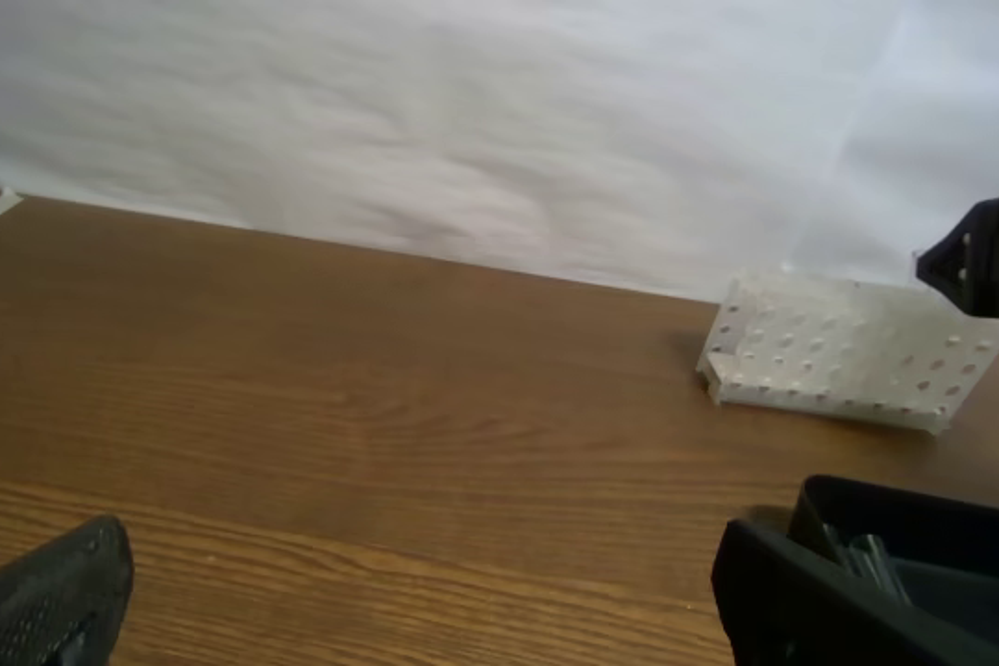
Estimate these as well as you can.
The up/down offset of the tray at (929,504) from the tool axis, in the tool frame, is 5.9 inches down.
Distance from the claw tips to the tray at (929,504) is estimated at 14.1 inches.
